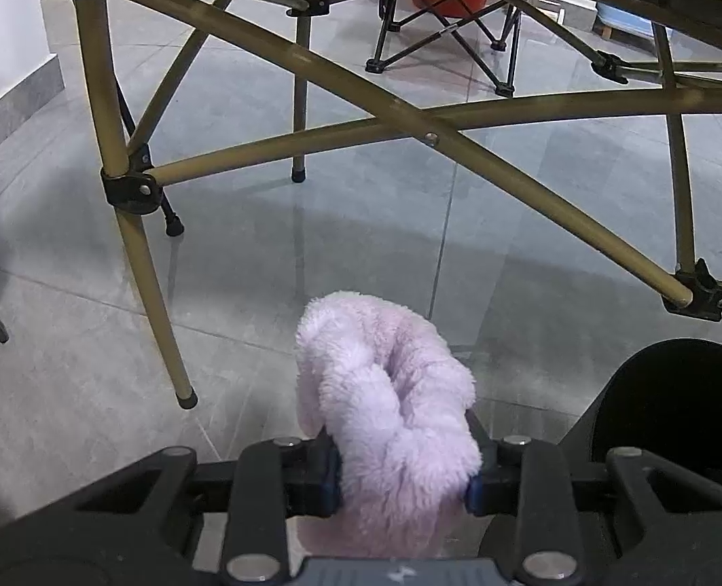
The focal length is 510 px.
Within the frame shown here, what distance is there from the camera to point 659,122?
1.128m

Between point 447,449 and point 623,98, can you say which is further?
point 623,98

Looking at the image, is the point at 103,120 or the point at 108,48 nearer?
the point at 108,48

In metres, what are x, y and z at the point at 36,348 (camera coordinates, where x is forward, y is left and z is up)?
(0.570, 0.431, -0.071)

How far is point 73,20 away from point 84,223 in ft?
3.834

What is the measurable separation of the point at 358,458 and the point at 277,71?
1.123 metres

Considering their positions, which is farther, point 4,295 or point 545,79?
point 545,79

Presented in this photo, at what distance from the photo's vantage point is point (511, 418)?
0.561 meters

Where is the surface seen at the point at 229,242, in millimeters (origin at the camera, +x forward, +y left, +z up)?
(713, 190, 72)

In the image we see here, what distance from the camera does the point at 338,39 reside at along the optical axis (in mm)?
1223

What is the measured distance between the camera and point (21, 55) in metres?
0.843

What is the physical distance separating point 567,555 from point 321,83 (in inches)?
8.81

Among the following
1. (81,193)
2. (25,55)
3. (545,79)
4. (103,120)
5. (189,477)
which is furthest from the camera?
(545,79)

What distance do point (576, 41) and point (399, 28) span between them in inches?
35.40

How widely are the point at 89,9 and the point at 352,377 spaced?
248mm

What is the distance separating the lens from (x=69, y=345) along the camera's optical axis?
57.7 cm

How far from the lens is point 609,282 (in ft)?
2.353

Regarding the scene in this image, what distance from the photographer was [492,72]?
3.823ft

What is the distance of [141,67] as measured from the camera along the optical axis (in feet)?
3.539

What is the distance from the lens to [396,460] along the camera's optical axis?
4.18 inches

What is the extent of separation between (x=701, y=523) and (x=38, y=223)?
2.944 ft

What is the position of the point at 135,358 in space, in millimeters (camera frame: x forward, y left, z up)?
(576, 277, -79)

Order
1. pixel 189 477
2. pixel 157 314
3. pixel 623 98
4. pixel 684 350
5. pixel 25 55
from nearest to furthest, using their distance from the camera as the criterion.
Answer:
pixel 189 477 → pixel 623 98 → pixel 684 350 → pixel 157 314 → pixel 25 55
